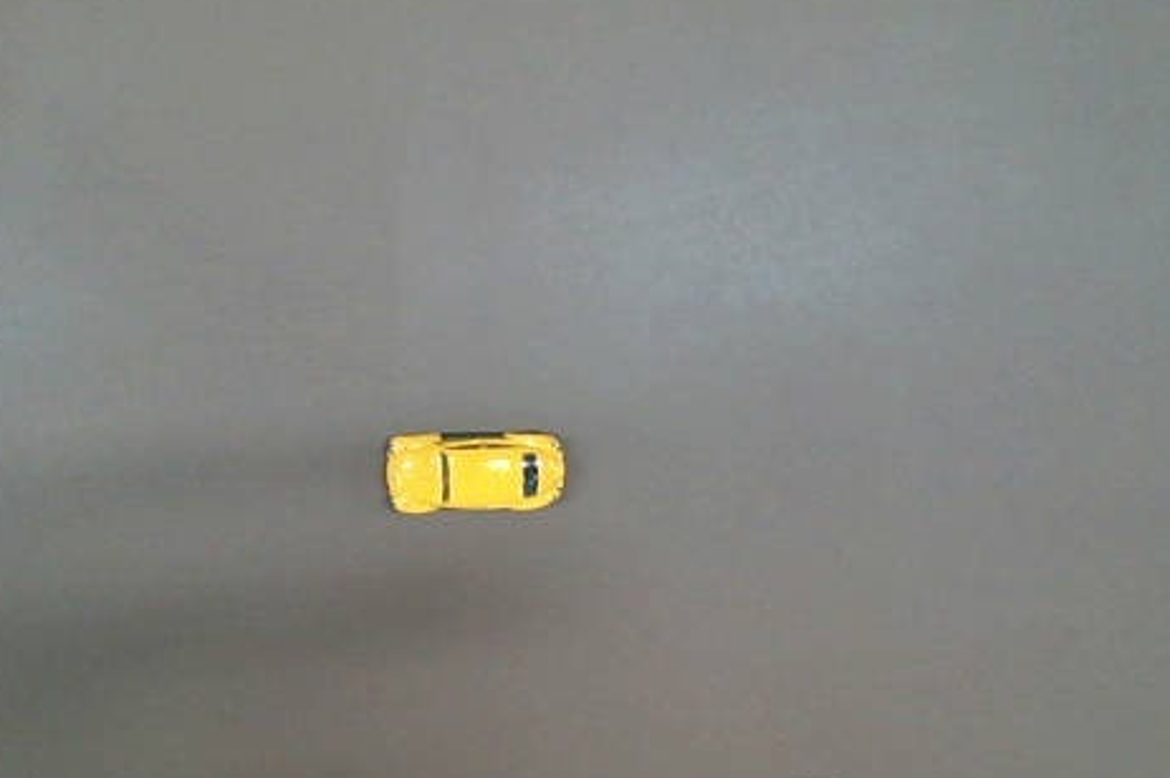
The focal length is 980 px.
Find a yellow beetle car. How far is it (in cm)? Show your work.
Pixel: (494, 471)
Endpoints: (387, 472), (564, 472)
Size in pixels = 564 − 387 = 177 px
Real size ≈ 10.2 cm
Distance from the camera = focal length × real size ÷ size in pixels = 980 × 10.2 ÷ 177 = 56.5 cm
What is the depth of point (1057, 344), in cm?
59.2
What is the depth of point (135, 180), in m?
0.575
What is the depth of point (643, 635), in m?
0.611
